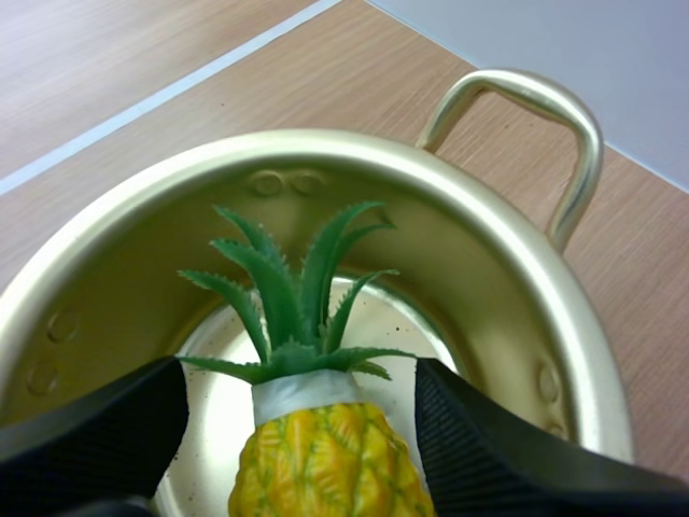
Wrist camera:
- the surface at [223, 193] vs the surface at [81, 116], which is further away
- The surface at [81, 116].
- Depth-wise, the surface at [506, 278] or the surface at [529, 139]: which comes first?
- The surface at [506, 278].
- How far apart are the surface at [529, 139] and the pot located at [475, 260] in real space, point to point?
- 13.1 cm.
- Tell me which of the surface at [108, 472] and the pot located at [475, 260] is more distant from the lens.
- The pot located at [475, 260].
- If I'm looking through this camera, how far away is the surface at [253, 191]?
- 14.5 cm.
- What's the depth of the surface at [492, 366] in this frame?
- 14.2 cm.
